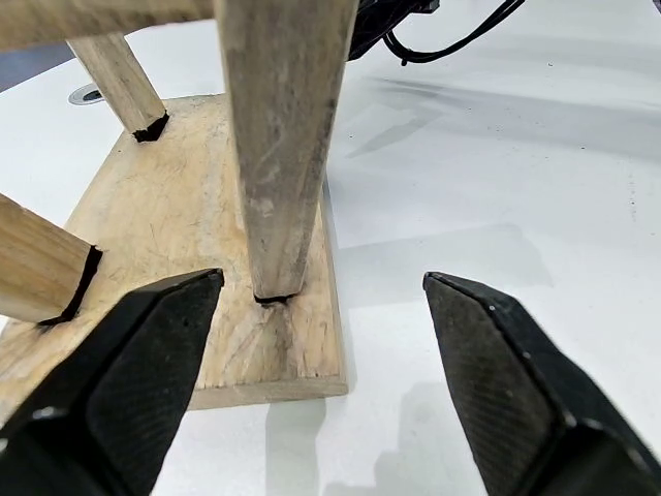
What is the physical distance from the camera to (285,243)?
99 mm

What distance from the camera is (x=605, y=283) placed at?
0.147 m

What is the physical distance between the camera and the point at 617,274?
0.149 meters

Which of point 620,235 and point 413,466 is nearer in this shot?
point 413,466

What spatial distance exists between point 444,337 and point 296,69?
0.073m

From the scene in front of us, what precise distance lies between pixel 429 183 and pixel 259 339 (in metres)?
0.148

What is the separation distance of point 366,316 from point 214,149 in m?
0.146

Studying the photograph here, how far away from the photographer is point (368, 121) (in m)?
0.259

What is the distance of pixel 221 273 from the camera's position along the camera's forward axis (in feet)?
0.315

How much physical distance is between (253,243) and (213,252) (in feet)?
0.188

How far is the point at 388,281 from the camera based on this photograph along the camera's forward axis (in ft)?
0.512

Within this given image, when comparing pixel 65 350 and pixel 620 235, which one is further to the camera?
pixel 620 235

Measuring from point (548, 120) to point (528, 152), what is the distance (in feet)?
0.156

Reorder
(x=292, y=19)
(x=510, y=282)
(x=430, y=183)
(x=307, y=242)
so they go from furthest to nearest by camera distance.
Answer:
1. (x=430, y=183)
2. (x=510, y=282)
3. (x=307, y=242)
4. (x=292, y=19)

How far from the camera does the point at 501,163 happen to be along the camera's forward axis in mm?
208

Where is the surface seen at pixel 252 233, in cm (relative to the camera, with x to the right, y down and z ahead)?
(-2.3, -0.9, 9.4)

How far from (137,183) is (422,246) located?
170 millimetres

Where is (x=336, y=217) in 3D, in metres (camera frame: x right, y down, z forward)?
(0.003, -0.029, 0.189)

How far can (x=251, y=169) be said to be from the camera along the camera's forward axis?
0.074 m

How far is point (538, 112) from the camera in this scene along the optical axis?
0.798 feet

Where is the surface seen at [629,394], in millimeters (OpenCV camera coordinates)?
(112, 49, 116)

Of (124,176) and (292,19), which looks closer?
(292,19)

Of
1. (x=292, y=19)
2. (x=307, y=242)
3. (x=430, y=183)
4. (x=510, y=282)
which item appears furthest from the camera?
(x=430, y=183)
